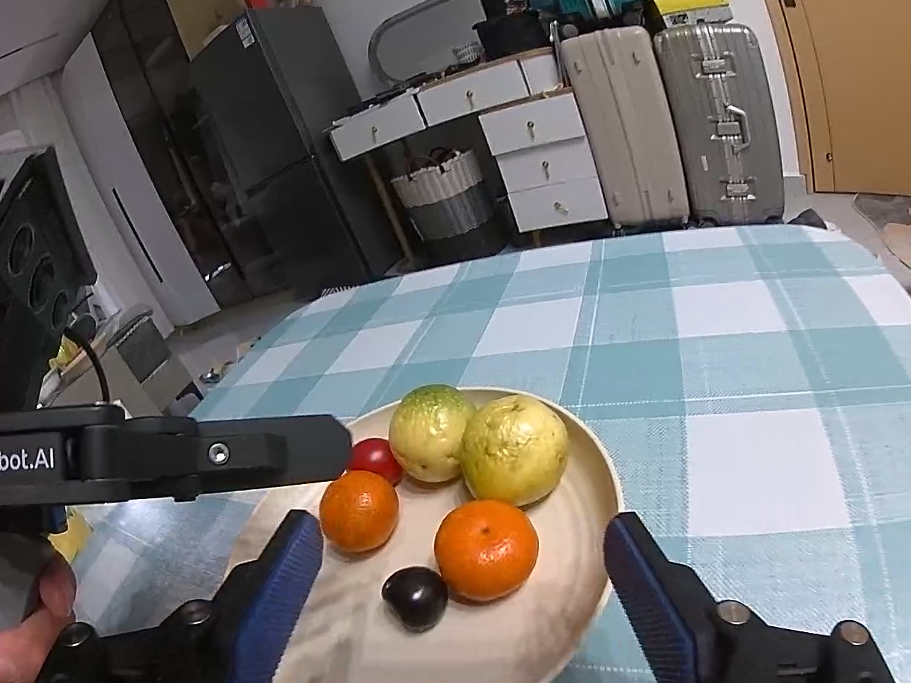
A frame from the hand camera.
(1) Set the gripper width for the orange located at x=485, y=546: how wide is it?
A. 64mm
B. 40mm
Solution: B.
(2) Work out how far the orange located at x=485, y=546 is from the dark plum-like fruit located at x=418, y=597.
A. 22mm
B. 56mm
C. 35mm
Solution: C.
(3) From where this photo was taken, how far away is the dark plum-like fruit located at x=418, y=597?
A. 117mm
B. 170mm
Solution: B.
